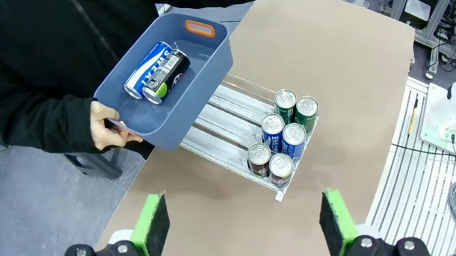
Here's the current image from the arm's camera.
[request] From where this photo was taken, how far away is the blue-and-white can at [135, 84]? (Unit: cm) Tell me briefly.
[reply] Approximately 59.0 cm.
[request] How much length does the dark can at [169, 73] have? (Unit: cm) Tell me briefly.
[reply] Roughly 12.7 cm.
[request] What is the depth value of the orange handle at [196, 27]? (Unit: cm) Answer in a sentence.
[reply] That's 66.3 cm.
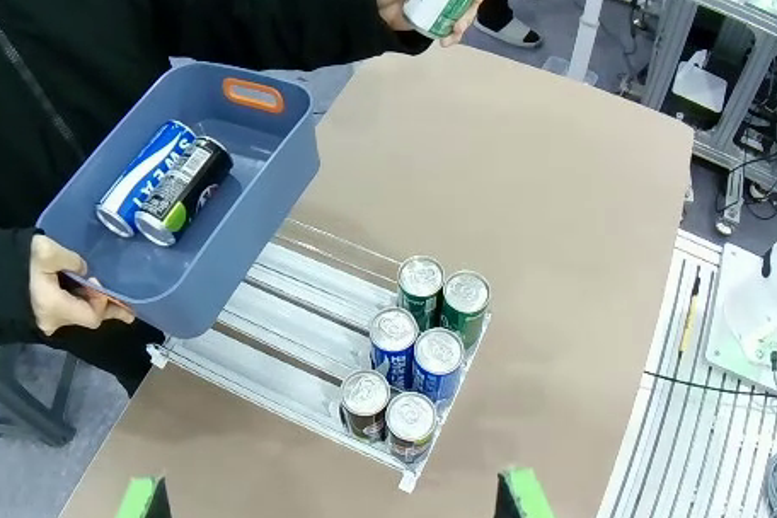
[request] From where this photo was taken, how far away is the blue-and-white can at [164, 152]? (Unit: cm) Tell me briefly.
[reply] Approximately 62.2 cm.
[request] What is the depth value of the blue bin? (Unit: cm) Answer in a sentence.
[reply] That's 52.0 cm.
